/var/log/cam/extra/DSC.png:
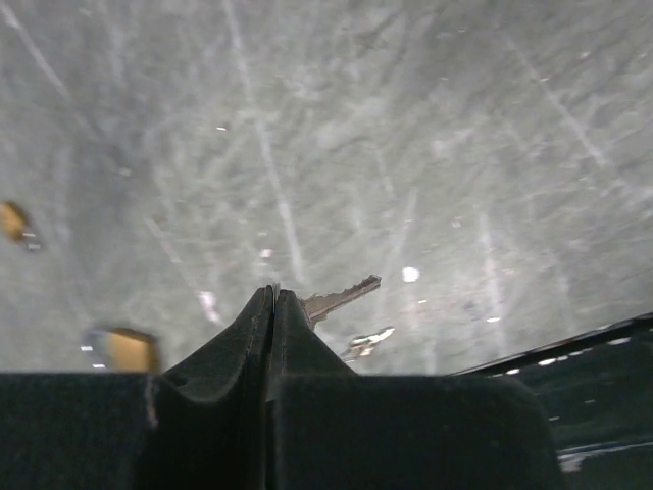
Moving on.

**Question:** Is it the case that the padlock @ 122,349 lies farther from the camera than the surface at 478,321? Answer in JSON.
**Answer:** {"estimate": true}

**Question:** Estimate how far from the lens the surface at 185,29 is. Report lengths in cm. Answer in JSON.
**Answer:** {"estimate_cm": 28.9}

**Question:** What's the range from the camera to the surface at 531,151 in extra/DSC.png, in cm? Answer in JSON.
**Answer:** {"estimate_cm": 23.5}

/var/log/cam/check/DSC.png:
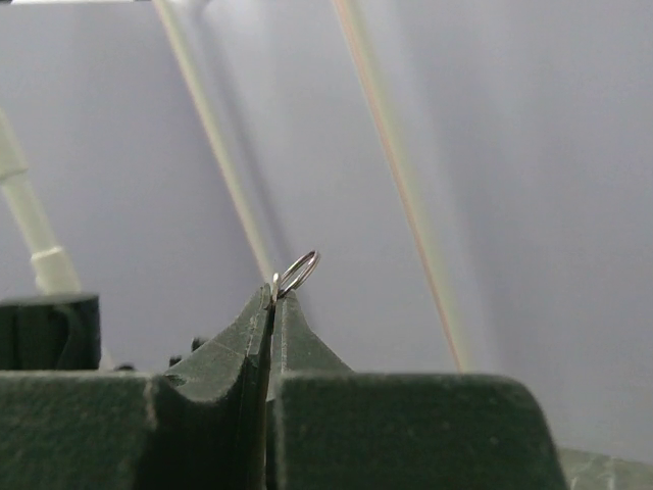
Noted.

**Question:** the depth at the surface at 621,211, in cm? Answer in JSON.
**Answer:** {"estimate_cm": 51.3}

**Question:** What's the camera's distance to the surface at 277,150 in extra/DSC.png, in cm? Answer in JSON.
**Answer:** {"estimate_cm": 29.2}

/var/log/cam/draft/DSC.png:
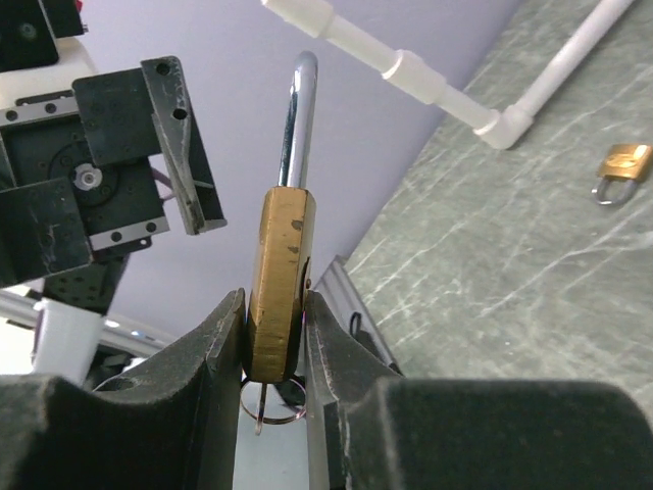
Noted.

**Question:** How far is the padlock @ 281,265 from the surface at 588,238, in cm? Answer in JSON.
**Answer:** {"estimate_cm": 39.0}

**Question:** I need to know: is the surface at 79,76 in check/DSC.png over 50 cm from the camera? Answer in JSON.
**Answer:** {"estimate": true}

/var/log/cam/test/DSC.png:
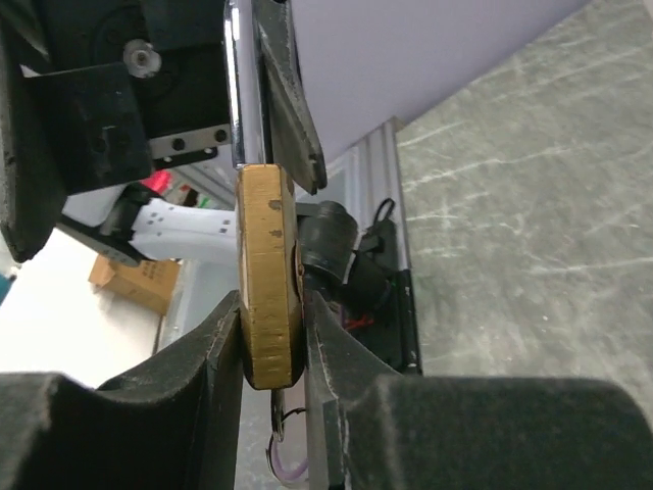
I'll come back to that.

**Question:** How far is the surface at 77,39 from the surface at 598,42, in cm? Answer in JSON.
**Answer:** {"estimate_cm": 51.6}

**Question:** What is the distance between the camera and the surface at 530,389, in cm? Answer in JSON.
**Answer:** {"estimate_cm": 3.4}

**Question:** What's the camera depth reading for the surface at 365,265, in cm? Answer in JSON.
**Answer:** {"estimate_cm": 47.6}

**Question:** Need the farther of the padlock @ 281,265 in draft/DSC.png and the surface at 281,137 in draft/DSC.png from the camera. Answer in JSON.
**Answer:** {"estimate": "surface at 281,137 in draft/DSC.png"}

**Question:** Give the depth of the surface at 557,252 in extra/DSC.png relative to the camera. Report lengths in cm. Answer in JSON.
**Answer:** {"estimate_cm": 24.7}

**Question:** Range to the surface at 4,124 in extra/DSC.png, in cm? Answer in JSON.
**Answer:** {"estimate_cm": 40.0}

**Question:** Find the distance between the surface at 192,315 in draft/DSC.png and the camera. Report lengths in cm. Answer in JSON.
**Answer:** {"estimate_cm": 79.9}

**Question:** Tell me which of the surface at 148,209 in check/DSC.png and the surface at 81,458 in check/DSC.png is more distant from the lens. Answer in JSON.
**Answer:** {"estimate": "surface at 148,209 in check/DSC.png"}

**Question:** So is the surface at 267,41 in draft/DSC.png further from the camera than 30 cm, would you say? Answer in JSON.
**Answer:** {"estimate": true}

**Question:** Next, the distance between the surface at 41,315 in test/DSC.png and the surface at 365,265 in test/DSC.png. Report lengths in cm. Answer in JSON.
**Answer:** {"estimate_cm": 246.3}

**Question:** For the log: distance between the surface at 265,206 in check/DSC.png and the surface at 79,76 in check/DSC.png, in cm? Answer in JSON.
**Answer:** {"estimate_cm": 39.2}

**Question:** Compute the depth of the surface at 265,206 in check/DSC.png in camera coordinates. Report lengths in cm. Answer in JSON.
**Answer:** {"estimate_cm": 87.5}

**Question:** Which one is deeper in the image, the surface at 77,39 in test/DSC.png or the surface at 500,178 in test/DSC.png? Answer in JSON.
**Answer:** {"estimate": "surface at 500,178 in test/DSC.png"}

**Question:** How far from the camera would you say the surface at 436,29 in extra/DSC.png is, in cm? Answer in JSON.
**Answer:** {"estimate_cm": 23.2}

